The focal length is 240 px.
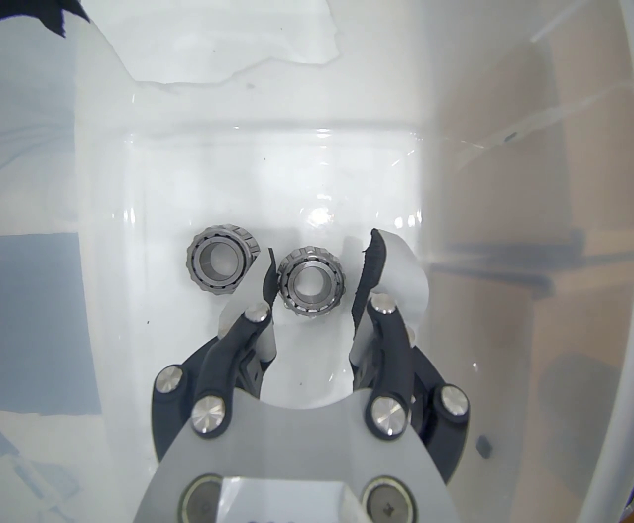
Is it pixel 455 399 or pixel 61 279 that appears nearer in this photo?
pixel 455 399

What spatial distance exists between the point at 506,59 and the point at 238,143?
0.401 feet

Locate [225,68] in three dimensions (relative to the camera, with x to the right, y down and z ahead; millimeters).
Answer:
(-47, -103, 128)

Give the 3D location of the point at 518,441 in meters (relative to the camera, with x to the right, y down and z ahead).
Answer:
(0.078, 0.070, 0.078)

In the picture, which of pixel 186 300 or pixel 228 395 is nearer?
pixel 228 395

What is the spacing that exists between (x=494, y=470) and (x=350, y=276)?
0.106m

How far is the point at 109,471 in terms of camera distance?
0.143 m

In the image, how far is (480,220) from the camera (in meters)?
0.098

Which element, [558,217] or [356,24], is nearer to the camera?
[558,217]

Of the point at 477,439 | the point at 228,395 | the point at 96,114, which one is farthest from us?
the point at 96,114

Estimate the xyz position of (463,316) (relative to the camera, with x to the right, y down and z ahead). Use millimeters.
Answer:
(75, 31, 112)

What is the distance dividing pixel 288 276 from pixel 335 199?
0.050 m

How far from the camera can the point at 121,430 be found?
0.140m

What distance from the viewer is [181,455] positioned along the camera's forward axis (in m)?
0.050

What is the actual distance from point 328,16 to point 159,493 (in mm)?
208

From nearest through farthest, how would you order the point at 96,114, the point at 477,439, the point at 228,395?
the point at 228,395 → the point at 477,439 → the point at 96,114

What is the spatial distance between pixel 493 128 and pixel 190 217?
15.0 cm

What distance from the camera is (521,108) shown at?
0.244ft

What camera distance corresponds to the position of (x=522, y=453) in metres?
0.076

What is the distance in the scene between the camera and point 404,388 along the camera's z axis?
63 millimetres

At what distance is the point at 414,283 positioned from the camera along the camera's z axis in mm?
94

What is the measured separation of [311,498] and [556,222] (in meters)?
0.097

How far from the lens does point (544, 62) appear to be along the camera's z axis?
63 millimetres
